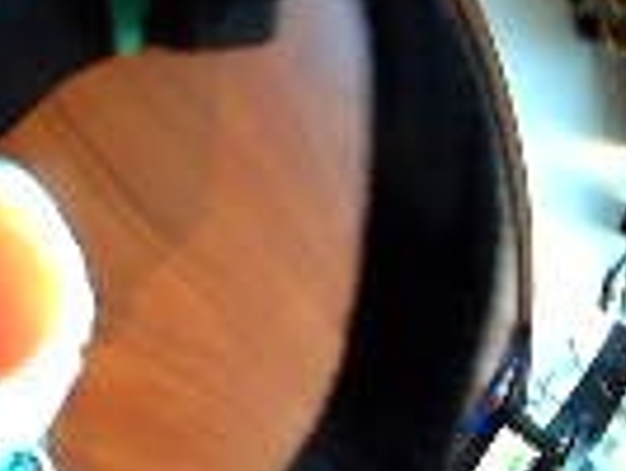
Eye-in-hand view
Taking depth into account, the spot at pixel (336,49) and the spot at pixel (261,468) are 28.9 centimetres apart.
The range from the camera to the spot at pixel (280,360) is 21.9 centimetres.
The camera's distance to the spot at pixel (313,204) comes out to 20.8 centimetres.
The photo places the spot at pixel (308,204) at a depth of 20.6 centimetres.
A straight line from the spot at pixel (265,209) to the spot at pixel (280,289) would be 4.8 centimetres long.
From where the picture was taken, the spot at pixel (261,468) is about 23.6 centimetres away.
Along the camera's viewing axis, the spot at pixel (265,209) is 19.1 centimetres out.
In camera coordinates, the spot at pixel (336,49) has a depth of 19.7 centimetres.
